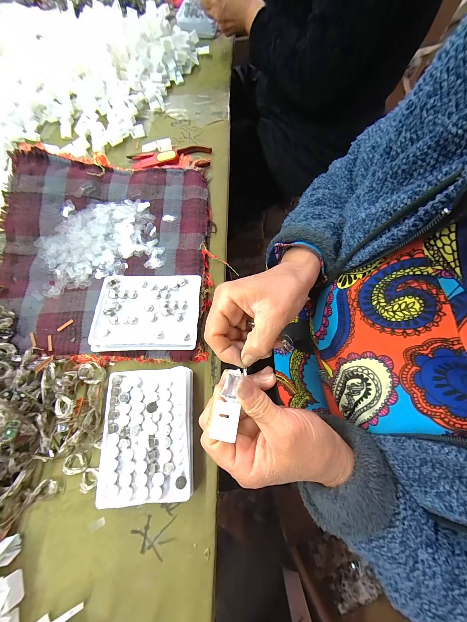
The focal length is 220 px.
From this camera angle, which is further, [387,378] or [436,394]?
[387,378]

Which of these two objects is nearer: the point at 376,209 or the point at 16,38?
the point at 376,209

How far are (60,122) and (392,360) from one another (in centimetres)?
71.9

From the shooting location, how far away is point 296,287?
19.3 cm

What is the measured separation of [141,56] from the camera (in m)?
0.485

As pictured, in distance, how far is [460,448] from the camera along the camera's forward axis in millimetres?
141

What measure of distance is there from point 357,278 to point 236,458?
0.195 metres

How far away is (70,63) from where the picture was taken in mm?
458

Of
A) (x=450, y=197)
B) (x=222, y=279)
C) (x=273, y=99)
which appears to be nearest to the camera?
(x=450, y=197)

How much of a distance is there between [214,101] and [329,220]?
44.8cm

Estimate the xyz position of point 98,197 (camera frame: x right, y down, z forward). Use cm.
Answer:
(-21.7, -18.2, 35.5)

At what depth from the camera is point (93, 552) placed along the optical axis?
0.222 m

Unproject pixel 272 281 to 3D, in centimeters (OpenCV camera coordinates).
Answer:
(3.5, -2.6, 19.6)

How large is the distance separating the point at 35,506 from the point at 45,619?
91mm

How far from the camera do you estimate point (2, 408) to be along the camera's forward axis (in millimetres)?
218

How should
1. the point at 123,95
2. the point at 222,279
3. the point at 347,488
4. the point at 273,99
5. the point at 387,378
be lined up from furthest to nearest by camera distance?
the point at 273,99 → the point at 123,95 → the point at 222,279 → the point at 387,378 → the point at 347,488

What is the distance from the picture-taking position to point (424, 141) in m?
0.162

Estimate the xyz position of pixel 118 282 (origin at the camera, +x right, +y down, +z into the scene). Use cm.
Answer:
(-15.6, -3.8, 29.8)

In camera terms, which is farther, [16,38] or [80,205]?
[16,38]

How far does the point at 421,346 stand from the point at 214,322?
169 mm

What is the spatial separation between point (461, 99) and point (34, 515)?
52.7cm

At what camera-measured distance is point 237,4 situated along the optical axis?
1.599 ft

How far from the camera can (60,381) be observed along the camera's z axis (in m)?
0.254
